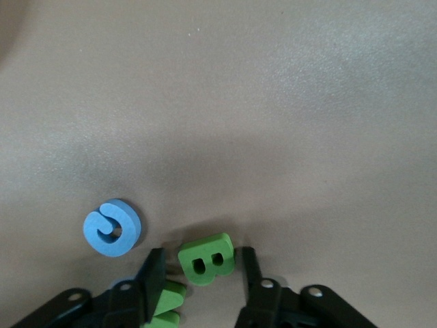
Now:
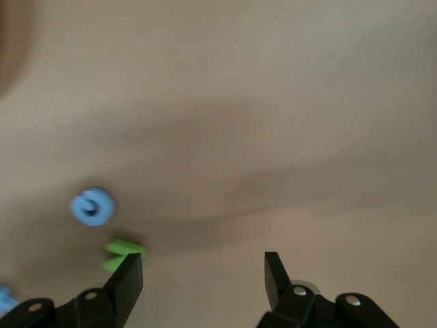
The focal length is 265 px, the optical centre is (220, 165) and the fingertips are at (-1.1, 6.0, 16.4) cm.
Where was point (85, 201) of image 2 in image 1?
[102, 219]
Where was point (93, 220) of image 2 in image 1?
[113, 248]
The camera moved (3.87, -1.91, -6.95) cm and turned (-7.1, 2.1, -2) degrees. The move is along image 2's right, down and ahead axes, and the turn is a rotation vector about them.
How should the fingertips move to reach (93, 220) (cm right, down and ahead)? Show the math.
Same point in image 1: (113, 248)
Lens distortion: small
Corrected for the turn = (113, 248) rotated by (7.1, -2.1, 2) degrees = (103, 210)
Shift in x = 103 - 93 = 10 px
Pixels from centre = 103 - 220 = -117 px
Depth = (focal length * move right - pixels from centre * move ahead) / shift = (265 * 3.87 - (-117) * (-6.95)) / 10 = (1025.55 - 813.15) / 10 = 212.4 / 10 = 21.2 cm
Right of the camera = (x - centre x) * depth / focal length = (93 - 220) * 21.2 / 265 = -10.2 cm
Down from the camera = (y - centre y) * depth / focal length = (220 - 165) * 21.2 / 265 = 4.4 cm
Offset = (right, down, depth) - fingertips = (-10.2, 4.4, 21.2) - (-1.1, 6.0, 16.4) = (-9.1, -1.6, 4.8) cm
Would the fingertips close on that exact spot? no
